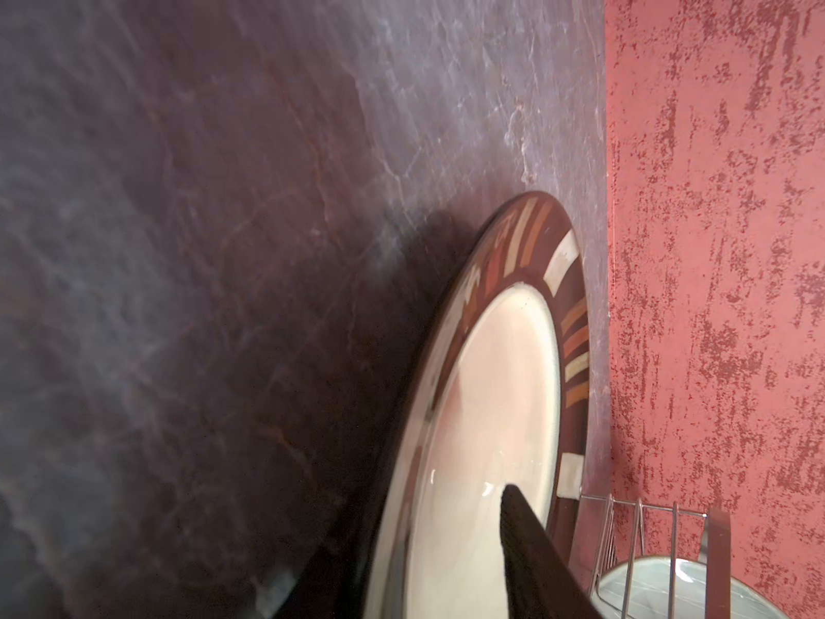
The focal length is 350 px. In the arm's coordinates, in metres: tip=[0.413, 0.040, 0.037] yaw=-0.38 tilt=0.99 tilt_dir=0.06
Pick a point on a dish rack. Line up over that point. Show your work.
Dish rack: at (714, 549)
Where the gripper would land: (369, 478)
Error right in the image: about 0.248 m
Error up in the image: about -0.137 m
Image right, in the arm's axes = (cos(yaw), sin(yaw)) = (cos(-0.38), sin(-0.38)) = (0.929, -0.371)
Image up, in the arm's axes = (-sin(yaw), cos(yaw)) = (0.371, 0.929)
Move = error right * image right + error up * image up = 0.248 * (0.929, -0.371) + (-0.137) * (0.371, 0.929) = (0.180, -0.219) m
Goal = tip + move = (0.413, 0.040) + (0.180, -0.219) = (0.593, -0.179) m
Distance to move = sqrt(0.180^2 + (-0.219)^2) = 0.283 m
Lined up to begin with (within 0.02 m)? 0.283 >= 0.02, so no
